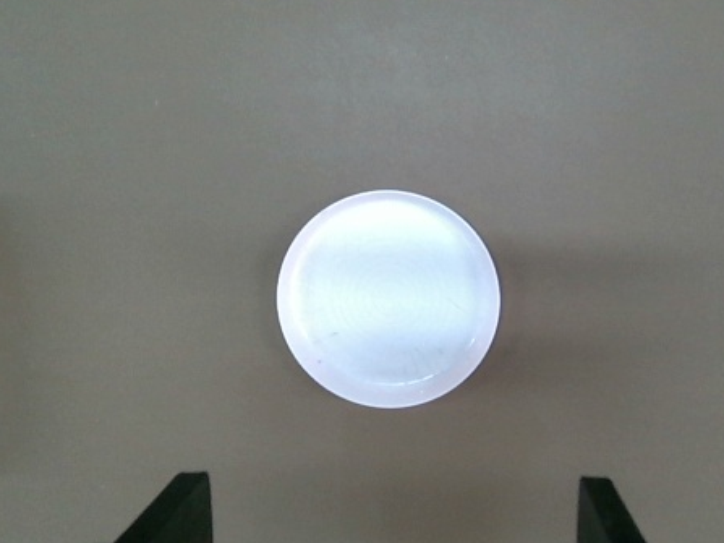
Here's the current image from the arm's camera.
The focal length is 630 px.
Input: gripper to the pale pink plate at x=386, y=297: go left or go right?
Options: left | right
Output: left
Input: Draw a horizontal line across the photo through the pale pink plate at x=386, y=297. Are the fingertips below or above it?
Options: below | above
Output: below
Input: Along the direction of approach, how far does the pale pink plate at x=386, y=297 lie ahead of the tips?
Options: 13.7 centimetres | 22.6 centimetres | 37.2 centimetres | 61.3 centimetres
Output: 37.2 centimetres
